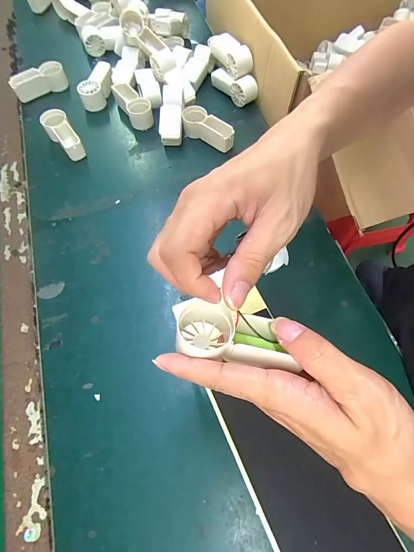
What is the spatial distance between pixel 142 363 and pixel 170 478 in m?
0.12

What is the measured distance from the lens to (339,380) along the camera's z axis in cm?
16.9

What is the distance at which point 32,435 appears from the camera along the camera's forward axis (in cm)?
31.5

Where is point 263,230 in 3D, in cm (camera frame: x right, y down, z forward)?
(3.5, -2.8, 18.6)

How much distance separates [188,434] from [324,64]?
35.64 inches

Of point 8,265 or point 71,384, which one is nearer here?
point 71,384

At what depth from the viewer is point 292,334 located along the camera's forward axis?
0.19 meters

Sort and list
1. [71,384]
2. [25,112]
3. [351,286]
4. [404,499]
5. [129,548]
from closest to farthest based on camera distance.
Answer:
[404,499] < [129,548] < [71,384] < [351,286] < [25,112]

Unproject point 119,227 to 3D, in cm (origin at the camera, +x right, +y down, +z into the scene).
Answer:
(-12.2, -6.8, 42.9)

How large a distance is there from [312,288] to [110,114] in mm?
469

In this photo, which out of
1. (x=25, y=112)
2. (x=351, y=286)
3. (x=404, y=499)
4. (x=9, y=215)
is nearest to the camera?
(x=404, y=499)

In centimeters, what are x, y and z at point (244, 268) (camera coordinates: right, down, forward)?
(2.3, -0.5, 18.4)

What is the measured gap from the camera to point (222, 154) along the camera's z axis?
488mm

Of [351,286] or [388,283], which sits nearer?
[351,286]

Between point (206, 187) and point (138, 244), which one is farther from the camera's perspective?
point (138, 244)

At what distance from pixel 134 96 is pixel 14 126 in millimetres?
210

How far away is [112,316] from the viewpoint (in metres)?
0.37

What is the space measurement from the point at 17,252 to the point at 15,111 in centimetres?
30.5

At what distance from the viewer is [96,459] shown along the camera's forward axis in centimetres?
30.5

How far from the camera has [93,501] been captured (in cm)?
29.0

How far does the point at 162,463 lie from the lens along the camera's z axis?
0.30 meters

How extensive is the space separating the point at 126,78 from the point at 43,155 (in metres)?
0.22

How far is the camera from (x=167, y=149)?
49.5 centimetres
